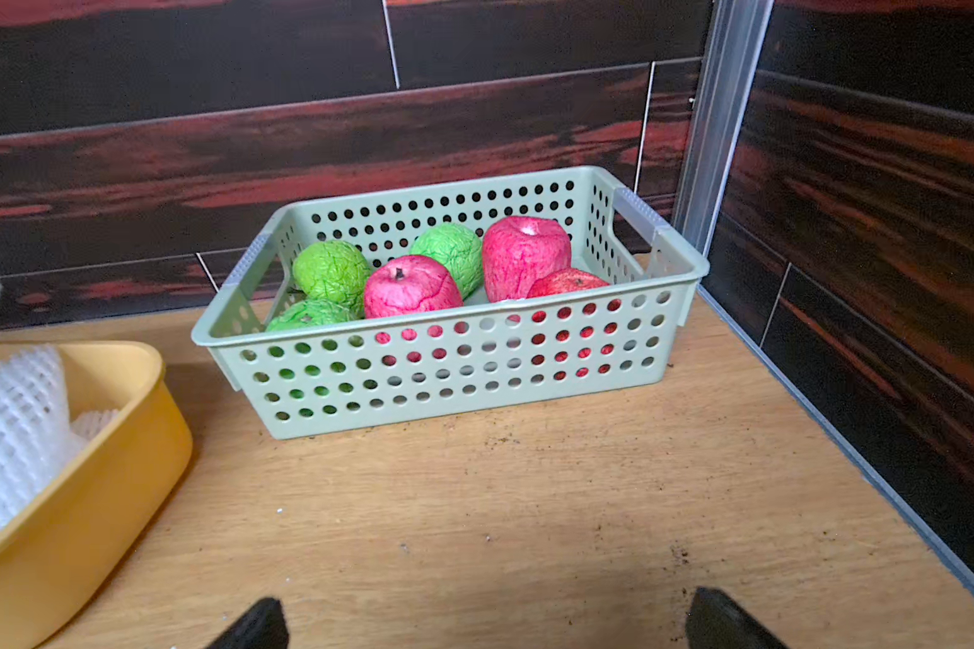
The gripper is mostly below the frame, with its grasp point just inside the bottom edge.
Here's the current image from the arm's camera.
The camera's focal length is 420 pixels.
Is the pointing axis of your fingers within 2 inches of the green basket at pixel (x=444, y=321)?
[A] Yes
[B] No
A
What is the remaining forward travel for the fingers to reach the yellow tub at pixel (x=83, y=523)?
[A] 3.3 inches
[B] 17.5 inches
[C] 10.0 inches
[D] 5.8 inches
A
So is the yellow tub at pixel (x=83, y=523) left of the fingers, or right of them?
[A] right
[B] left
B
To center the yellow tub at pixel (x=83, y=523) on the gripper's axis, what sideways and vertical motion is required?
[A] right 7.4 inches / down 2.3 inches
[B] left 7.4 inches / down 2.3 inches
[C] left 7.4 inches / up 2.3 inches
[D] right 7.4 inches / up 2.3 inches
B
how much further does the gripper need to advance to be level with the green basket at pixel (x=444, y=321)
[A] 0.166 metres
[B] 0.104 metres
A
